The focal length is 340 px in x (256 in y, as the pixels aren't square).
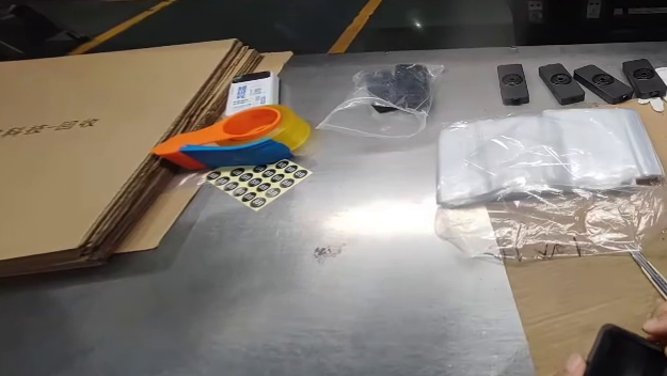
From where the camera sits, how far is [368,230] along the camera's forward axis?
1.640 feet

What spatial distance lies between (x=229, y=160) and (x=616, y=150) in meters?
0.572

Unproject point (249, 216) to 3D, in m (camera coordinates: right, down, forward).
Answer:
(-0.098, 0.045, 0.608)

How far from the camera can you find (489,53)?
23.06 inches

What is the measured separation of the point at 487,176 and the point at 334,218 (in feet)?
0.703

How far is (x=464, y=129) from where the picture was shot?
1.618 ft

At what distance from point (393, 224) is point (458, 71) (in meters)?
0.374

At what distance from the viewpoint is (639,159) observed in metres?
0.325

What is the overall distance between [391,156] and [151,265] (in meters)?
0.322

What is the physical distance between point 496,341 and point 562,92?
447 millimetres

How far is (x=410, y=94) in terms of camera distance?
1.759ft

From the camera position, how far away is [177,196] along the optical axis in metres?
0.690

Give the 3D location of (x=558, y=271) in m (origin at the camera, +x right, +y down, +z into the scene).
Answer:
(0.225, 0.136, 0.349)

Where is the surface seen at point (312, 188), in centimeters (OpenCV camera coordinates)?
(-2.8, 0.1, 59.0)

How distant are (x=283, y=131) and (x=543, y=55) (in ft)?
1.554

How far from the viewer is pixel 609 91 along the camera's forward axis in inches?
16.19

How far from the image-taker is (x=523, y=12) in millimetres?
705

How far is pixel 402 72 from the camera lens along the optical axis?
1.932ft
